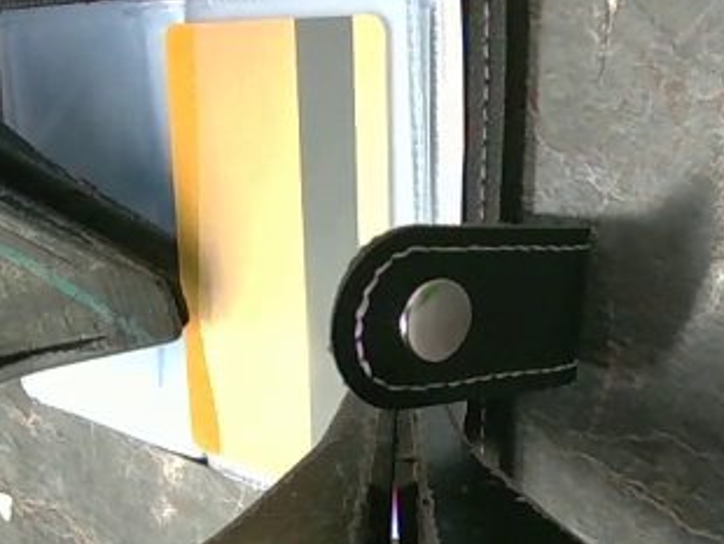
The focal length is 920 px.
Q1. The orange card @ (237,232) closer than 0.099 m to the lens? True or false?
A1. False

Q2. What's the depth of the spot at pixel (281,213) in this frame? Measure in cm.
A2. 16.4 cm

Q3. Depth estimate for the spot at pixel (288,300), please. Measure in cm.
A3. 16.6 cm

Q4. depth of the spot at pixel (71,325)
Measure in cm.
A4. 17.6 cm

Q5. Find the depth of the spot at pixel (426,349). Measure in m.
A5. 0.104 m

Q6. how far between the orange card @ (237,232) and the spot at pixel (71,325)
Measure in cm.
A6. 3.6 cm

